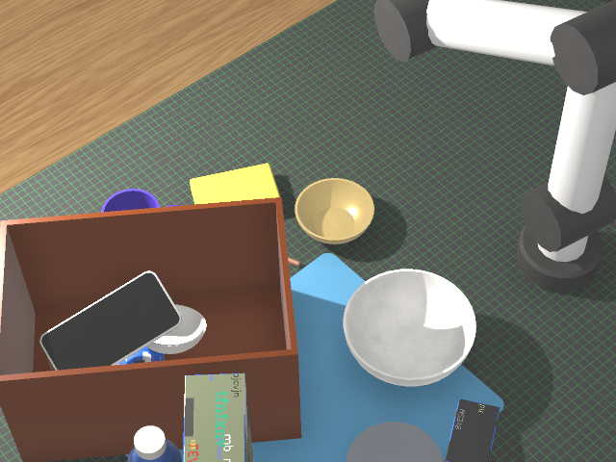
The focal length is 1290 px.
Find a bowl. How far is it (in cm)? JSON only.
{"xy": [409, 326], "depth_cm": 148.3}
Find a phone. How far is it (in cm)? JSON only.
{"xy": [113, 326], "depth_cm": 137.1}
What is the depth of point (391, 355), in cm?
145.9
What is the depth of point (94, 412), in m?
1.317
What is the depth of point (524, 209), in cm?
147.5
